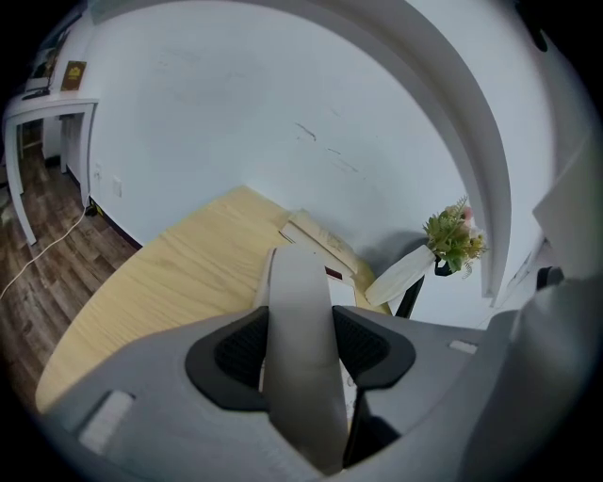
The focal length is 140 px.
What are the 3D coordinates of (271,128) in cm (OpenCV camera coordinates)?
(-9.2, -34.1, 36.9)

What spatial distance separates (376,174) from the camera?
0.44 meters

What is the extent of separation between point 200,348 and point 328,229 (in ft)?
1.72

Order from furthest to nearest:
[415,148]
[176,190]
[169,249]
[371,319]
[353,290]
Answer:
[176,190] > [415,148] > [353,290] > [169,249] > [371,319]

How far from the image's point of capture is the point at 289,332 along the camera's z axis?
0.274 ft

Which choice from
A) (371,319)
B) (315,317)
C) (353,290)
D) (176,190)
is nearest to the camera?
(371,319)

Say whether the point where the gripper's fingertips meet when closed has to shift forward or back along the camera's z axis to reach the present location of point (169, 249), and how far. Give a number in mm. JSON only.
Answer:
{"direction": "forward", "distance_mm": 54}

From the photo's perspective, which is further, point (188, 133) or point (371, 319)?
point (188, 133)

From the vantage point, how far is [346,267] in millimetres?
359

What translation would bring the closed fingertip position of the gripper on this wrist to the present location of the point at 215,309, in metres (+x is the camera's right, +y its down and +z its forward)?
(-0.119, 0.037, 0.045)

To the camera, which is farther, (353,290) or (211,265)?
(353,290)

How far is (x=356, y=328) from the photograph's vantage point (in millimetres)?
66

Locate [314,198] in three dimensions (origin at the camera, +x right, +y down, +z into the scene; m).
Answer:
(0.043, -0.142, 0.481)

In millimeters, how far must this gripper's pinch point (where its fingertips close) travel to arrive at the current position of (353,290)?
150

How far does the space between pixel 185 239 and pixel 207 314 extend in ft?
0.42

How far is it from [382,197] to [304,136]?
0.35 metres

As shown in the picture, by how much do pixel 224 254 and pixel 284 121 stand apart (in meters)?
0.41

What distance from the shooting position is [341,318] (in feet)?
0.27

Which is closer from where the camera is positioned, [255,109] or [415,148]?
[255,109]

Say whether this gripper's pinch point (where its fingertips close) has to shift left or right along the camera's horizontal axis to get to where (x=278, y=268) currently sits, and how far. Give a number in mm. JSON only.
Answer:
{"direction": "left", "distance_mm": 26}

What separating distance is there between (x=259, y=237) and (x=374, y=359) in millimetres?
300

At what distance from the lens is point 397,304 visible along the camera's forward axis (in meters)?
0.41

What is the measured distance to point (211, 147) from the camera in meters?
0.39

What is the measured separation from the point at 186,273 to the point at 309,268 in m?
0.17

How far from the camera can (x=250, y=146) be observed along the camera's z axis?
0.40 metres

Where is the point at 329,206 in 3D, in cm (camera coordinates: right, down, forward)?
(9.8, -11.6, 49.6)

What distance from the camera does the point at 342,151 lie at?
0.40 metres
